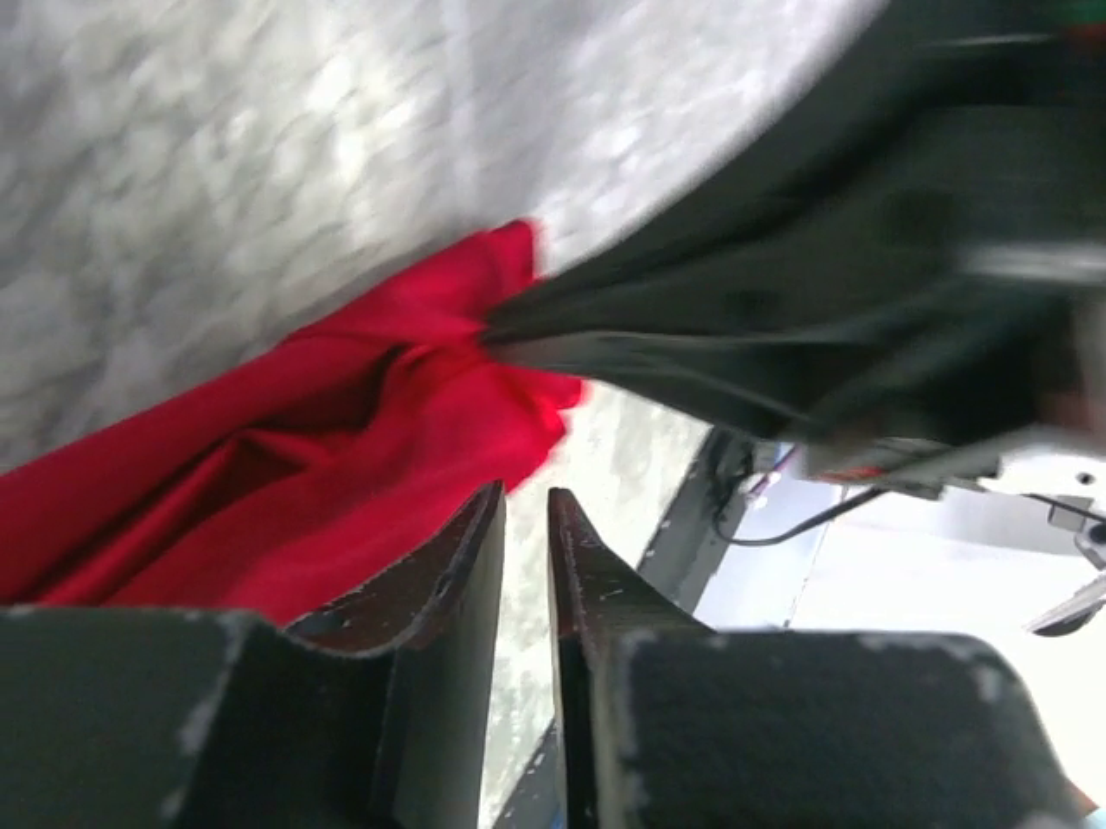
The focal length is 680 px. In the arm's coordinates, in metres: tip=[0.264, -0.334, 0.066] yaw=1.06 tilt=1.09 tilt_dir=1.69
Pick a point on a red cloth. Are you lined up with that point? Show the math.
Red cloth: pixel (270, 487)
Going straight down, the gripper lands at: (397, 459)
Gap right in the picture ≈ -0.033 m
Gap up in the picture ≈ 0.003 m
Picture right, in the arm's axes = (cos(yaw), sin(yaw)) = (cos(1.06), sin(1.06)) = (0.489, 0.872)
Picture up, in the arm's axes = (-sin(yaw), cos(yaw)) = (-0.872, 0.489)
Move = gap right · picture right + gap up · picture up = -0.033 · (0.489, 0.872) + 0.003 · (-0.872, 0.489) = (-0.019, -0.027) m
Goal = tip + move = (0.264, -0.334) + (-0.019, -0.027) = (0.245, -0.361) m
Length of the move = √((-0.019)² + (-0.027)²) = 0.033 m
Lined up (within 0.02 m)? 0.033 ≥ 0.02, so no
